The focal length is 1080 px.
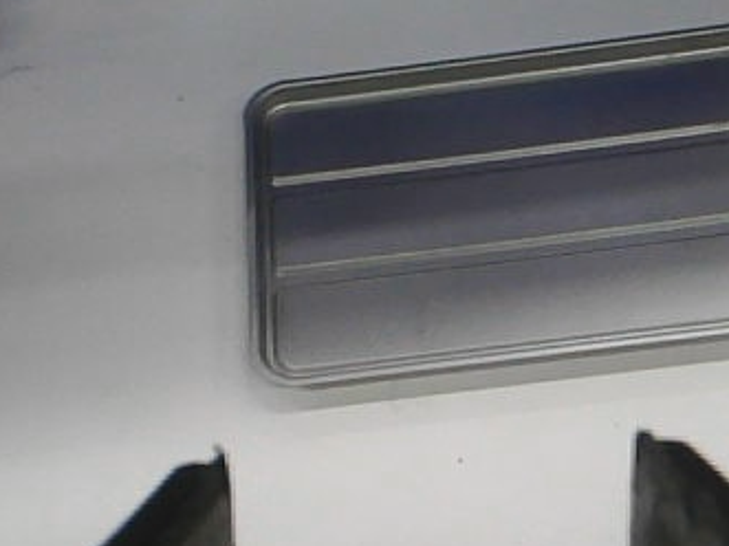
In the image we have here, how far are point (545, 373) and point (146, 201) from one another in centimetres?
17.8

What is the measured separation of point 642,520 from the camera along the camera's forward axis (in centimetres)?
10.9

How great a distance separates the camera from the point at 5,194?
0.457 meters

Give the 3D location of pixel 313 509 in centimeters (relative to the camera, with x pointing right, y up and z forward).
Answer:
(-1.7, -8.0, 37.2)

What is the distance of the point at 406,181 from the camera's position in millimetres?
435

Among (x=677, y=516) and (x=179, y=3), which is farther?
(x=179, y=3)

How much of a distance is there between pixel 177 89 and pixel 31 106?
6.4cm

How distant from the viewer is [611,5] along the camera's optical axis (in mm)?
475

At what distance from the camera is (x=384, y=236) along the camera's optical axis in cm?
42.2

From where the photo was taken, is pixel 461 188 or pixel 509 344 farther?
pixel 461 188

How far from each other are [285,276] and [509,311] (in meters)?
0.087

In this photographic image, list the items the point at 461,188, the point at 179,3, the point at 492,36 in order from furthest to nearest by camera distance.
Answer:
the point at 179,3, the point at 492,36, the point at 461,188

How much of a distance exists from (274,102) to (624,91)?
0.147m

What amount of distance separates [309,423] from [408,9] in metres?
0.203

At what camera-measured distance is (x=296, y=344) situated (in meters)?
0.403

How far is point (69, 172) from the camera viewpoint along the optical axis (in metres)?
0.460

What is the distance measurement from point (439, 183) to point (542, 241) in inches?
1.93

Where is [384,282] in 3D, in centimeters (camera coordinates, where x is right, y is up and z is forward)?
(0.8, -0.4, 41.2)

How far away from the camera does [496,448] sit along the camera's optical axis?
14.82 inches

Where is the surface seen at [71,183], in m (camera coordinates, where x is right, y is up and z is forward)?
(-0.122, 0.037, 0.457)

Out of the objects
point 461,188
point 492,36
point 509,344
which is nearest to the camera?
point 509,344

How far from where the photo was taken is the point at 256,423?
0.391 meters

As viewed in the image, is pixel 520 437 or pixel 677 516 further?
pixel 520 437
